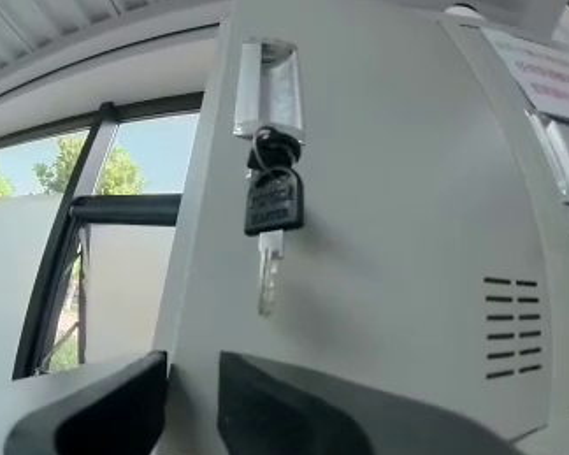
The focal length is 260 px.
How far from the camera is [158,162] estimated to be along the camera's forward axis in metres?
1.183

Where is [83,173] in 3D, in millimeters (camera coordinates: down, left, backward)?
(-283, 981, -1050)

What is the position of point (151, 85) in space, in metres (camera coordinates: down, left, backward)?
(-0.766, 0.649, -1.169)

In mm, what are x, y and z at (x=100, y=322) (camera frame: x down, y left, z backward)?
(464, 824, -996)

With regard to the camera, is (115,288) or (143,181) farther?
(143,181)

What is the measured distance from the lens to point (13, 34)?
0.836 m

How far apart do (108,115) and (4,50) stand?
1.002 m

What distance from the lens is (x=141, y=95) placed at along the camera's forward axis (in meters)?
1.222

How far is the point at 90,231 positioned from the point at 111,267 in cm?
23.7

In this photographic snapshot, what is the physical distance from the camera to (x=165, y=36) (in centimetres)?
101.6

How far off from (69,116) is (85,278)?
3.625ft

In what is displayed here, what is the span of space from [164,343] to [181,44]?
1.280 m

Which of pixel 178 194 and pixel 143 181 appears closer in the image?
pixel 178 194

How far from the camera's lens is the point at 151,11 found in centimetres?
95.3

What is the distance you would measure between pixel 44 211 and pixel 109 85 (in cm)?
81.2

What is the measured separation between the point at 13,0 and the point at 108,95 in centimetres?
85.0

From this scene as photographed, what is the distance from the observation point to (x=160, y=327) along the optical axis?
164 millimetres

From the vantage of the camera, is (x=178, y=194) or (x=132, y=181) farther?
(x=132, y=181)

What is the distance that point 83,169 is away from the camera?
1.050 metres

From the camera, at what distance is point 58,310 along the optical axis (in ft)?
2.924

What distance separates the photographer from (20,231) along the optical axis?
100.9 cm
